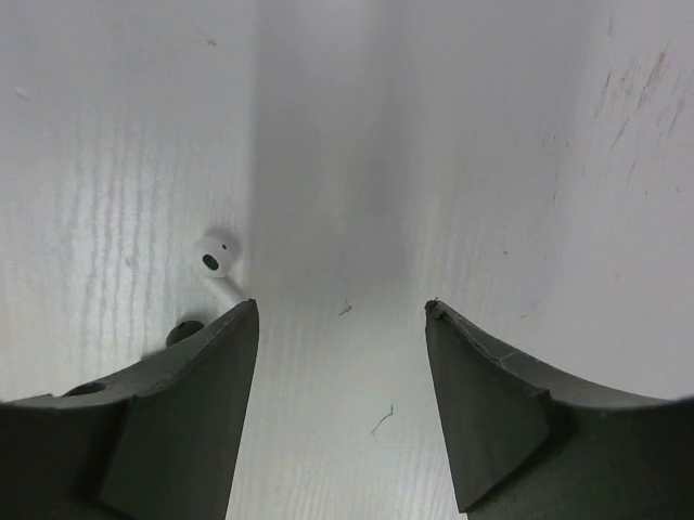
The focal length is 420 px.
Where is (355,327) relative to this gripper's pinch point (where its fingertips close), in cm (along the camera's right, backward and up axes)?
(0.5, -2.7, -1.1)

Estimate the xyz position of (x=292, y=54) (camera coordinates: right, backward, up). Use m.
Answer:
(-0.018, -0.142, 0.070)

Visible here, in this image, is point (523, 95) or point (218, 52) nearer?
point (218, 52)

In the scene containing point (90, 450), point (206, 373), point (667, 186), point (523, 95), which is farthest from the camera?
point (667, 186)

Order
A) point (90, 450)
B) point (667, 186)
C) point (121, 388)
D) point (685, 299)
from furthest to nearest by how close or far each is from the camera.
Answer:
point (685, 299), point (667, 186), point (121, 388), point (90, 450)

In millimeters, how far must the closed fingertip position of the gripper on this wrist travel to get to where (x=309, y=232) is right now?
33

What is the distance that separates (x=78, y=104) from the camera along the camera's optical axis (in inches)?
5.33

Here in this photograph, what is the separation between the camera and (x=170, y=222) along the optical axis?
0.496 ft

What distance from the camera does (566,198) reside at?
0.579 feet

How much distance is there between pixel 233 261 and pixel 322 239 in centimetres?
3.5

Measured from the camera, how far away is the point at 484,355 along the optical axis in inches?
3.70

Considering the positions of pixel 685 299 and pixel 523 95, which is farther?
pixel 685 299

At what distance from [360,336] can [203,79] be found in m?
0.113

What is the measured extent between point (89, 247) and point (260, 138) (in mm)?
72

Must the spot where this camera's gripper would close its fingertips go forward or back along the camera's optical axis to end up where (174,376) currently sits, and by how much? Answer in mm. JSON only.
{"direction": "back", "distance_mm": 67}

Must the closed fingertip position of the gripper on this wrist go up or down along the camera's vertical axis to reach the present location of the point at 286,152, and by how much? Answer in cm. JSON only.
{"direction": "up", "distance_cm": 5.6}

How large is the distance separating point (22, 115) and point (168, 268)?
6.6cm

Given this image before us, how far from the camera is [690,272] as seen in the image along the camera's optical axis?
0.200 meters

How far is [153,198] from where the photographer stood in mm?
148

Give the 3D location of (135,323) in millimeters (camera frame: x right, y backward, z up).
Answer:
(-80, -160, -24)

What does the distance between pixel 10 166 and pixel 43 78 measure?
0.031 metres

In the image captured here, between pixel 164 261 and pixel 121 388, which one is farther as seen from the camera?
pixel 164 261

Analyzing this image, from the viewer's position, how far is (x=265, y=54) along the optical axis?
5.54 inches

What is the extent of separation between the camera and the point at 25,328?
153 millimetres

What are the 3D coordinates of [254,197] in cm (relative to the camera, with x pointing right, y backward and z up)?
(-3.4, -15.4, 2.3)

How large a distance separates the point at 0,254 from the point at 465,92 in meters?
0.175

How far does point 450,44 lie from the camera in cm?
15.0
